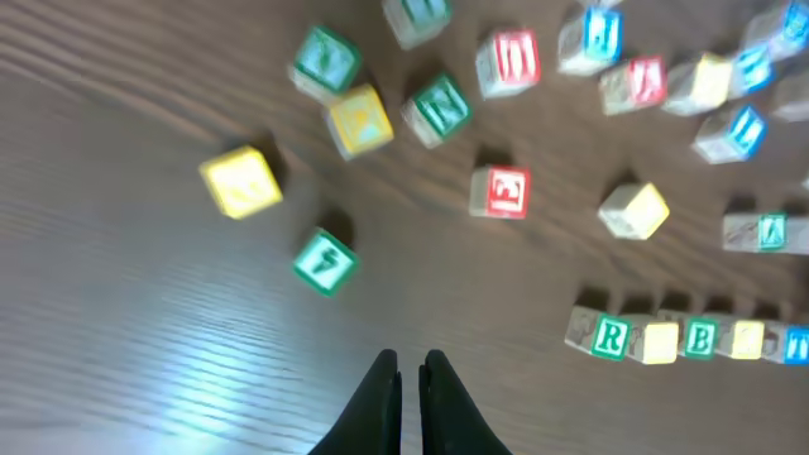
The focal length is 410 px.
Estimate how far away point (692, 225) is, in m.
0.35
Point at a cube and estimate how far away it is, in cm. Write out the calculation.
Position in the image: (237, 175)
Opposite edges: (226, 153), (255, 211)
Size in pixels = sqrt((255 - 226)**2 + (211 - 153)**2) = 65 px
Physical size ~ 3.5 cm
Distance = focal length * physical size / size in pixels = 410 * 3.5 / 65 = 22.1 cm
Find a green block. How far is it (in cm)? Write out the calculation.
Position in the image: (326, 263)
Opposite edges: (304, 247), (346, 280)
Size in pixels = sqrt((346 - 304)**2 + (280 - 247)**2) = 53 px
Physical size ~ 3.1 cm
Distance = focal length * physical size / size in pixels = 410 * 3.1 / 53 = 24.0 cm
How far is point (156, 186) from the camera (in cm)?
24.2
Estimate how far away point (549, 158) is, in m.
0.31
